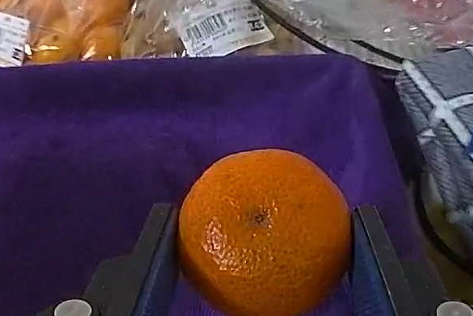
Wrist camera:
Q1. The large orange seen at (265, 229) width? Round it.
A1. 4 centimetres

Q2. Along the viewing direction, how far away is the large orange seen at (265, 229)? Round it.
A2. 11 centimetres

